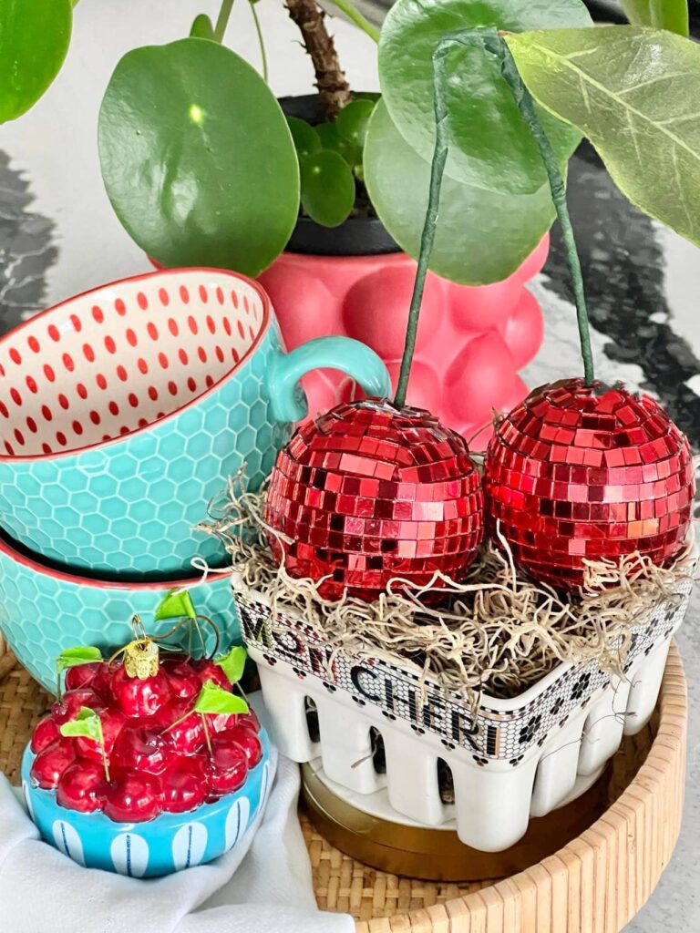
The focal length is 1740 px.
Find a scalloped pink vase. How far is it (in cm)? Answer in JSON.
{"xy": [447, 332], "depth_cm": 76.3}
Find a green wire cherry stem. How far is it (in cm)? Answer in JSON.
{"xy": [436, 183], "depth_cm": 53.9}
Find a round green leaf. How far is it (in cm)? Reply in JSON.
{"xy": [198, 158], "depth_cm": 66.8}
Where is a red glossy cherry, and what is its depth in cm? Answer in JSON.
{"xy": [375, 500], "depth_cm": 54.8}
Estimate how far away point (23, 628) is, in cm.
64.5
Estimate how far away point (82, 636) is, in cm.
63.2
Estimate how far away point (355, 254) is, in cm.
72.5
